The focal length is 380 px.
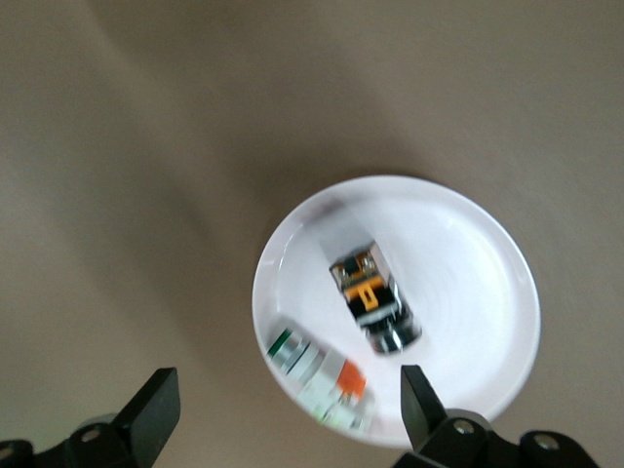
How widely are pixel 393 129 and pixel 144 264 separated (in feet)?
0.720

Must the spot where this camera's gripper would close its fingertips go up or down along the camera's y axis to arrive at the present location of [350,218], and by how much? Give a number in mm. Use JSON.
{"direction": "up", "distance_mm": 71}

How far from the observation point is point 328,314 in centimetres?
26.7

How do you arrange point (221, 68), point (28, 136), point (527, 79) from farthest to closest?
point (28, 136)
point (221, 68)
point (527, 79)

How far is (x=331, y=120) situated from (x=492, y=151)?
10.3 cm

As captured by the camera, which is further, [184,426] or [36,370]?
[36,370]

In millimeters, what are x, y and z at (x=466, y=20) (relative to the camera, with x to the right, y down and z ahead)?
(90, -127, 222)

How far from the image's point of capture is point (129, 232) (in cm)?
30.5

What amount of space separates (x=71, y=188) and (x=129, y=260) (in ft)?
0.257

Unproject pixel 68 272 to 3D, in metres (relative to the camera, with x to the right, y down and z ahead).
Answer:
(-0.215, 0.032, 0.327)

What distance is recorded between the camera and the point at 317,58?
246mm

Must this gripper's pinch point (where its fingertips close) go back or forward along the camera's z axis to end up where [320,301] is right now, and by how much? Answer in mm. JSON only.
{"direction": "forward", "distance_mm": 103}

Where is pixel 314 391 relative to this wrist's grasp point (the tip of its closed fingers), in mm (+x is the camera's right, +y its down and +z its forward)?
(11, 42, 83)

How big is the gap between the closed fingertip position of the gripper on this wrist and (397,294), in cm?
9.5

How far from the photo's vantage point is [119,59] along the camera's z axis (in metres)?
0.282

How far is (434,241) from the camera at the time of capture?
0.240 meters

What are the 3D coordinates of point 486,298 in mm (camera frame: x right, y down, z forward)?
(108, 40, 236)

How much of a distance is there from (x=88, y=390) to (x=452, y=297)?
0.331 meters

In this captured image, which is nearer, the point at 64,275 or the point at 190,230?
the point at 190,230

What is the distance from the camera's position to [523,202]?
0.755 ft

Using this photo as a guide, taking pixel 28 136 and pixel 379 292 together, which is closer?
pixel 379 292

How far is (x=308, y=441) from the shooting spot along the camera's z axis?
0.967ft

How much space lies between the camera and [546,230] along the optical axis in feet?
0.752

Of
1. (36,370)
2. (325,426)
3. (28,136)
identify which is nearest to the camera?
(325,426)

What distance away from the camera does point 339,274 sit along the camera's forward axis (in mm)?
231

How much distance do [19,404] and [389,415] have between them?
36.2 centimetres

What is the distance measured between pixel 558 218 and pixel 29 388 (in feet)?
1.552
